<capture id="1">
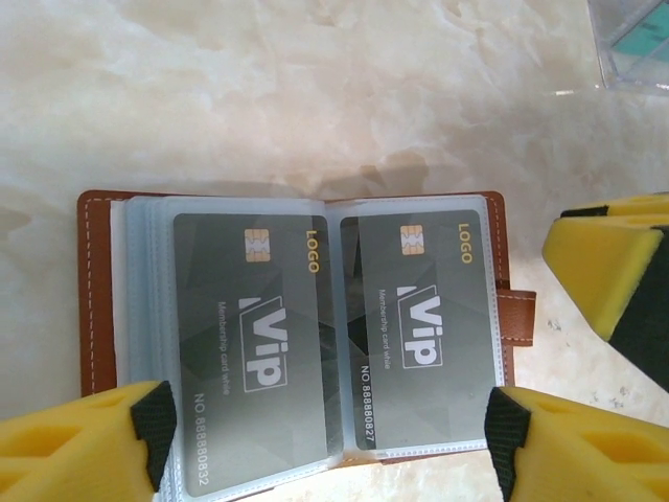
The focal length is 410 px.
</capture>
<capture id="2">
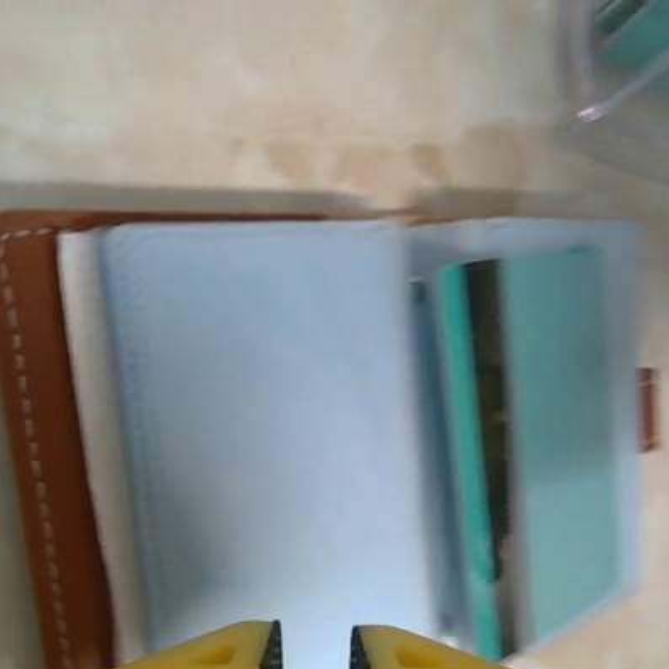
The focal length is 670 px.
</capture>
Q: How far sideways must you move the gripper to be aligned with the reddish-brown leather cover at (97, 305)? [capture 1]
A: left 6.8 cm
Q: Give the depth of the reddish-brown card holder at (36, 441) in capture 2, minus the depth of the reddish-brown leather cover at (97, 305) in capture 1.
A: -2.8 cm
